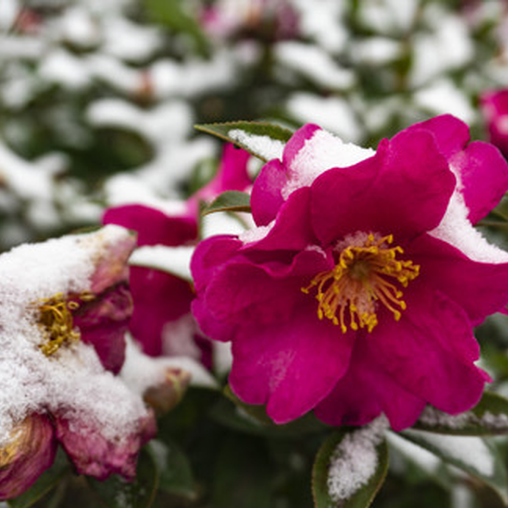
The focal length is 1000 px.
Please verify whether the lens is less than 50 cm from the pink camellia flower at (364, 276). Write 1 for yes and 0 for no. 1
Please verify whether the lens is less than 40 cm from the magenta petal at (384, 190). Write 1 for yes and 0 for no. 1
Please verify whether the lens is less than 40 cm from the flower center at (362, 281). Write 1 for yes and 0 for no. 1
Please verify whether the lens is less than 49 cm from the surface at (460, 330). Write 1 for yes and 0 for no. 1
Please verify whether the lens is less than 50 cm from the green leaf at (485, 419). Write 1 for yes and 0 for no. 1
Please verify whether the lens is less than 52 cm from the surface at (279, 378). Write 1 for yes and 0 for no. 1
